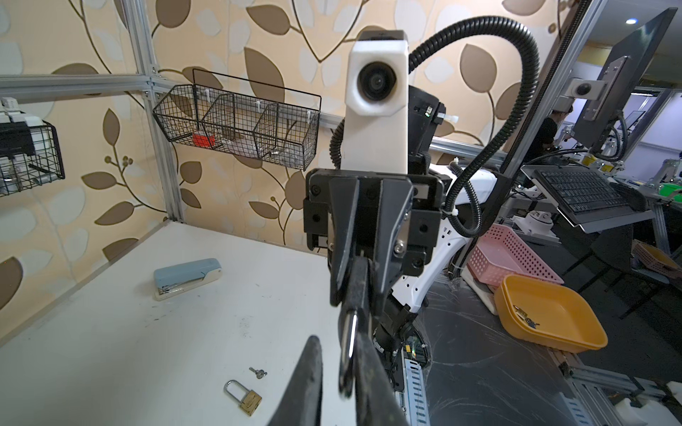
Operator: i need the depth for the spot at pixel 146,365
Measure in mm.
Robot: around 466 mm
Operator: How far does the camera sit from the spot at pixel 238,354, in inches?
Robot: around 20.1 in
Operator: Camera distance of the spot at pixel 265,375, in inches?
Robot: around 19.1 in
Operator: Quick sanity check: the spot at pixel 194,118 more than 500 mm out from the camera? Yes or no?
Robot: yes
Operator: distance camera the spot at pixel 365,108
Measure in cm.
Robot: around 13.6 cm
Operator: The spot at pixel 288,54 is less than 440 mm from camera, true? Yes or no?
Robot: no
